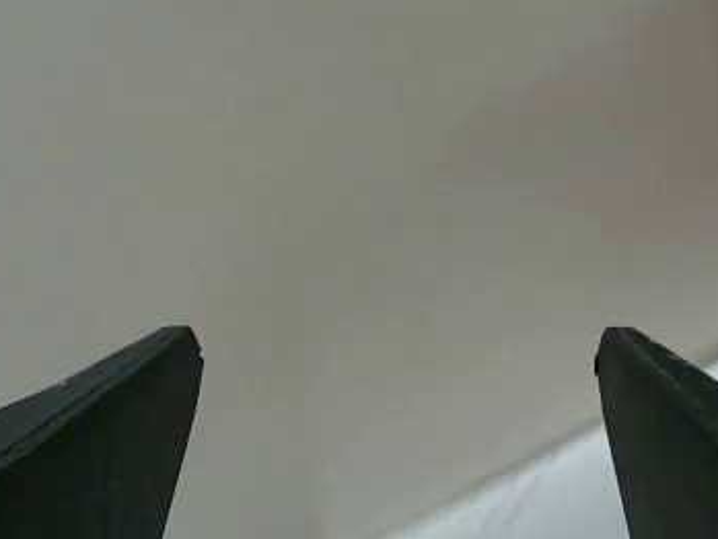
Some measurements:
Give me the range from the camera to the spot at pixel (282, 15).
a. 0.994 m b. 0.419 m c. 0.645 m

b

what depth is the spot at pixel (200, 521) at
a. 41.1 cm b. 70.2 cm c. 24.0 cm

b

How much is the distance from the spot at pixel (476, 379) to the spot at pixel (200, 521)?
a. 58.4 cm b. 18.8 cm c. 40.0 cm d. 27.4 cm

d

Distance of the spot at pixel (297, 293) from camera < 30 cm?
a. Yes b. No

b

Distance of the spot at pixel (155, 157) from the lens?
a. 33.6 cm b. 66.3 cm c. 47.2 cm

c

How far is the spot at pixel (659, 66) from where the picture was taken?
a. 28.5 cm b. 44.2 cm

b

